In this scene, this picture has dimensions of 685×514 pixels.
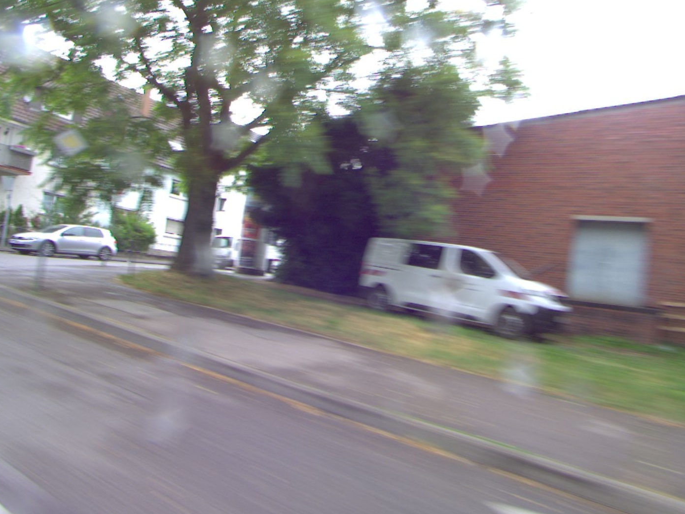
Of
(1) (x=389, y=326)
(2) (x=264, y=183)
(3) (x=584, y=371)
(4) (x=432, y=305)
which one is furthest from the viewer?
(2) (x=264, y=183)

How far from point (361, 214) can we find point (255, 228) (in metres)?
7.63

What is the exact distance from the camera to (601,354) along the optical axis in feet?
30.6

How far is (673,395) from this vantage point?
21.7 feet

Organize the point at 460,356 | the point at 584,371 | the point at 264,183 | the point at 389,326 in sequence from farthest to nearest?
the point at 264,183
the point at 389,326
the point at 460,356
the point at 584,371

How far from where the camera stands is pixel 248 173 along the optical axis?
58.0 feet

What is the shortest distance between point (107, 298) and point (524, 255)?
1069 cm

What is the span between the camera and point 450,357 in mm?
8058

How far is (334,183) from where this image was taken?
1525 centimetres

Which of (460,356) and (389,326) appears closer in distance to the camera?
(460,356)

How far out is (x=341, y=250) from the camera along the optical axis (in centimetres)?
1643

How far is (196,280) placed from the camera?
13006 mm

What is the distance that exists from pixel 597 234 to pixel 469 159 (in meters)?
5.10

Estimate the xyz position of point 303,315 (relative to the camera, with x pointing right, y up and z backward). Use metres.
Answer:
(-0.85, -1.25, -10.74)

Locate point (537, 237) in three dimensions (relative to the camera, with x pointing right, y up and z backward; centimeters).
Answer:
(553, 55, -1362)

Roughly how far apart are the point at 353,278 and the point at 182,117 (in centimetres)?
705

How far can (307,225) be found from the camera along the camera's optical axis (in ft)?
59.5

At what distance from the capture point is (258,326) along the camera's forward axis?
9328 millimetres

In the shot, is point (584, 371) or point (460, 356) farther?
point (460, 356)

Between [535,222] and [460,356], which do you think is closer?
[460,356]

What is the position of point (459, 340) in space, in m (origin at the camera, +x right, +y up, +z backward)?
(2.25, -1.54, -9.28)

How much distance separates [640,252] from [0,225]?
26.1m

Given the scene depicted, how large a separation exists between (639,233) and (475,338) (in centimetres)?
630
